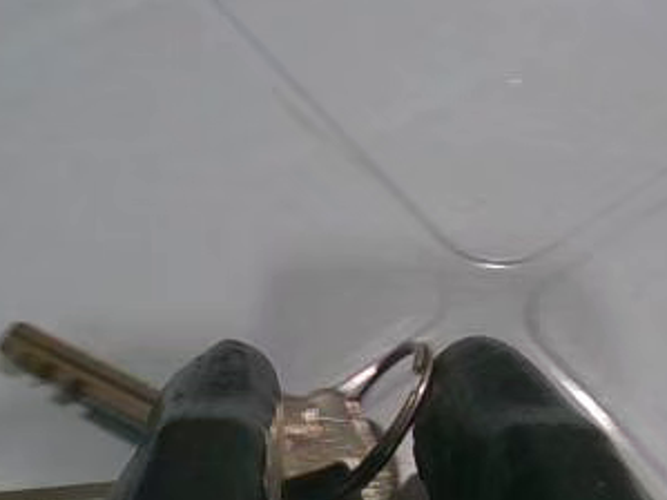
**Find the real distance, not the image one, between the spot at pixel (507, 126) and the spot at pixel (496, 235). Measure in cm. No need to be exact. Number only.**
3

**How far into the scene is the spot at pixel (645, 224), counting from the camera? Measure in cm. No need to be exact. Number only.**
14

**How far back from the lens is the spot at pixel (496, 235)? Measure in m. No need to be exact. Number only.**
0.14

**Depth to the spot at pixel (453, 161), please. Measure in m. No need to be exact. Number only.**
0.15

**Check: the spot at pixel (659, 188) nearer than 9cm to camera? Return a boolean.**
False

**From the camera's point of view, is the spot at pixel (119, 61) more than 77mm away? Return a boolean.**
True

